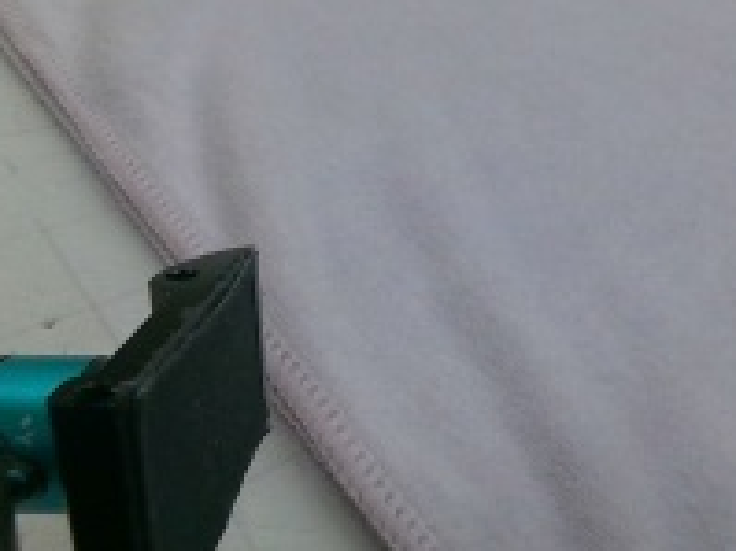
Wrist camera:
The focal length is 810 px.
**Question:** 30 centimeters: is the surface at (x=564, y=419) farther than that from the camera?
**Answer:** no

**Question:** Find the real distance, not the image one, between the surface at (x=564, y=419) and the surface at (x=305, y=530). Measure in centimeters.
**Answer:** 5.7 centimeters

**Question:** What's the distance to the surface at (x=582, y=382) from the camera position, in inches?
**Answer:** 6.6 inches

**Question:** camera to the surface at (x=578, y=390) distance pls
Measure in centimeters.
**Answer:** 16.4 centimeters

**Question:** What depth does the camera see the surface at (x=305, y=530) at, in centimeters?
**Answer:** 13.3 centimeters

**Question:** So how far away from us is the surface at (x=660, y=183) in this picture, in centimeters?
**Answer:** 22.6 centimeters

